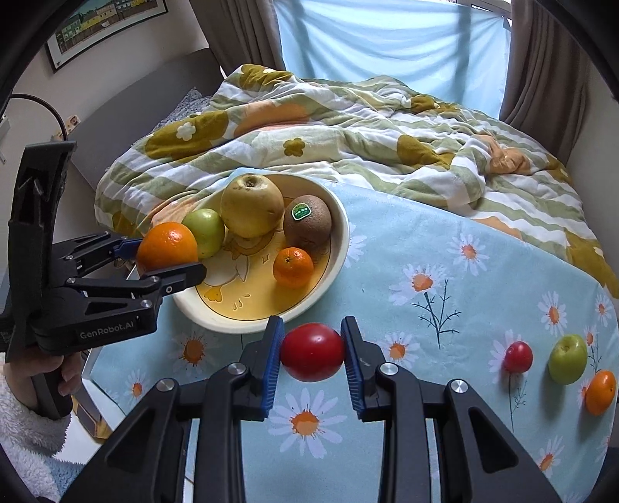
Prompt: In the wrist camera image, does the green fruit at <205, 224> need to be moved right or left to be at the small red tomato at <312, 351>?
(A) right
(B) left
Response: (A) right

Prompt: Considering only the image's vertical axis, to reach the small red tomato at <312, 351>, which way does the green fruit at <205, 224> need to move?
(A) up
(B) down
Response: (B) down

Prompt: Is the small orange fruit at <293, 266> small enough across to fit between gripper fingers set to 6 cm?
(A) No
(B) Yes
Response: (B) Yes

